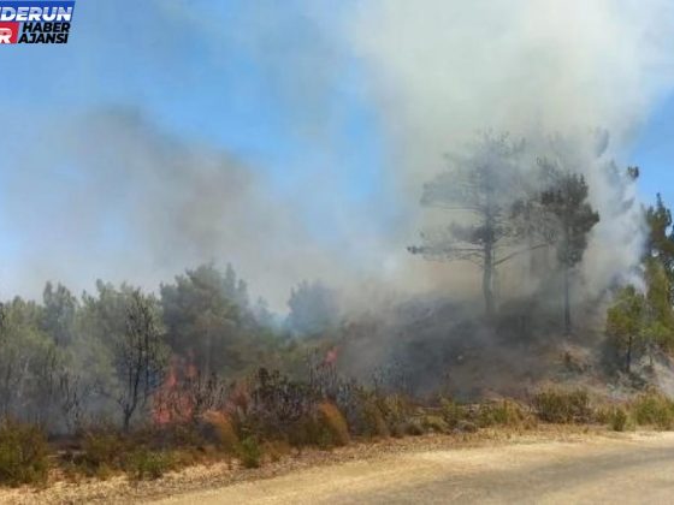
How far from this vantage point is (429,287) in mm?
38746

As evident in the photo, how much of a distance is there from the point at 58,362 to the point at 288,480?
18936mm

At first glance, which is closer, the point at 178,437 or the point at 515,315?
the point at 178,437

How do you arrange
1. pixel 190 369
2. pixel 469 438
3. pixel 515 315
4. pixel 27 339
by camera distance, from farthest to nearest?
pixel 515 315
pixel 27 339
pixel 190 369
pixel 469 438

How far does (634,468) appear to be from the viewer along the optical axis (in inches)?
439

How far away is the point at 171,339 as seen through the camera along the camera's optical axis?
31.1 meters

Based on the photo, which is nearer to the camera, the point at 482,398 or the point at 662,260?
the point at 482,398

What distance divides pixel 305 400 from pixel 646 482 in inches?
244

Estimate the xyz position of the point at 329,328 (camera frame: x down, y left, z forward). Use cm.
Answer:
(401, 40, 3834)

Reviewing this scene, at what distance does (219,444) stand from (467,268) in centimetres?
2779

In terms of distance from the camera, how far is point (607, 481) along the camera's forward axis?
32.6 ft

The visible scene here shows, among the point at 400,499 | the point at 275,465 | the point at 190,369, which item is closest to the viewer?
the point at 400,499

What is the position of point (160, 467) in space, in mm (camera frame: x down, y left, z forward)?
(2818, 2310, 9651)

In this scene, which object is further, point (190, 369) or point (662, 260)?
point (662, 260)

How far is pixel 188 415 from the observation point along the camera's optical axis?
13.8 meters

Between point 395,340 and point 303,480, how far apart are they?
2452cm

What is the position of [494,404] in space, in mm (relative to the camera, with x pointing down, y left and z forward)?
(3773, -3894, 17985)

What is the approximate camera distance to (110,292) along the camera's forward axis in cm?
3053

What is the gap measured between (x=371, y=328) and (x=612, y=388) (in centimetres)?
1259

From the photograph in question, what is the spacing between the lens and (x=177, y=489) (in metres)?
8.83

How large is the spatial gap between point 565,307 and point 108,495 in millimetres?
26280

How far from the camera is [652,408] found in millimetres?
19426

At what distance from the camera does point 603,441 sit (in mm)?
14224
